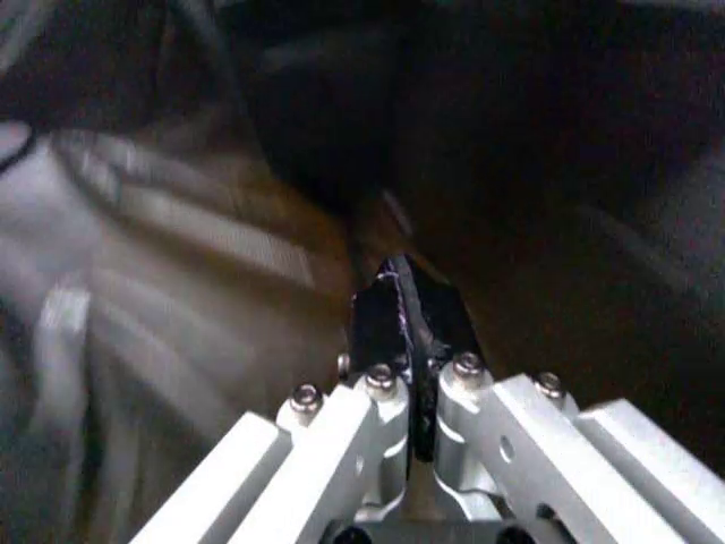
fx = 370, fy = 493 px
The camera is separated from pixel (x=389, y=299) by 12.0 centimetres.
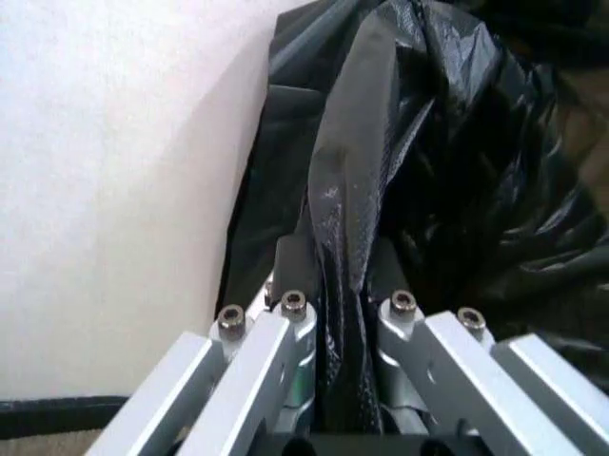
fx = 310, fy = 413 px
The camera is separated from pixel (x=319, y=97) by 30.4 centimetres.
